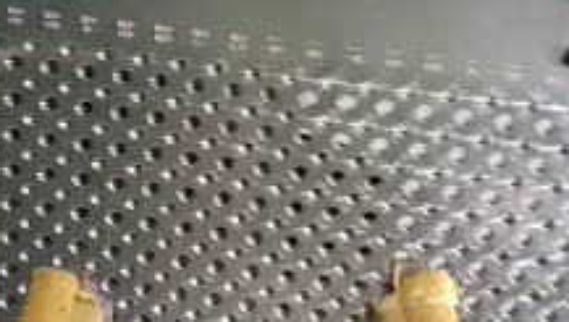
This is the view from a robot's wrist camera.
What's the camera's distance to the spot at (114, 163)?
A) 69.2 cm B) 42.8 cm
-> B
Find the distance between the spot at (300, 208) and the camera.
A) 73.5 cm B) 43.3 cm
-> B
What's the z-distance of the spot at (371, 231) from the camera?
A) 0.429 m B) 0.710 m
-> A
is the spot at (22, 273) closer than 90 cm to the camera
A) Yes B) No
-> A
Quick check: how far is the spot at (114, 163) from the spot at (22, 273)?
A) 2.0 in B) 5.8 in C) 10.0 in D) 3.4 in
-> D
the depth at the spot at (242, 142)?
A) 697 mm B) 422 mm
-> B
